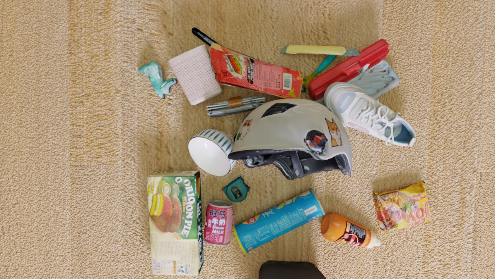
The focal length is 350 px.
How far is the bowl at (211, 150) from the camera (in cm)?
82.2
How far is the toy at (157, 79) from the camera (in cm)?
83.0
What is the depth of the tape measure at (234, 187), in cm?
86.1
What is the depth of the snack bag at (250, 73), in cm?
78.1
